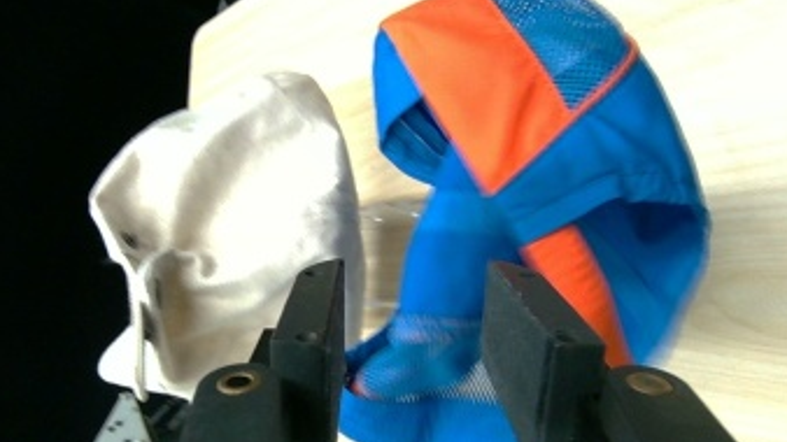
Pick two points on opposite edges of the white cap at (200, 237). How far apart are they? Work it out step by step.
Physical size ≈ 10.7 cm
Opposite edges: (107, 246), (358, 222)
Apparent size = √((358 − 107)² + (246 − 222)²) = 252 px
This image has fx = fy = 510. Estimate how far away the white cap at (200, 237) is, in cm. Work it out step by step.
Depth = focal length × physical size ÷ apparent size = 510 × 10.7 ÷ 252 = 21.7 cm
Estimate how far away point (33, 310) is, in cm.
105.2
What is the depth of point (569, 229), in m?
0.140
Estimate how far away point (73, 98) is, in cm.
110.6
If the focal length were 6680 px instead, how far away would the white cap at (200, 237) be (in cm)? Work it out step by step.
Depth = focal length × physical size ÷ apparent size = 6680 × 10.7 ÷ 252 = 283.6 cm
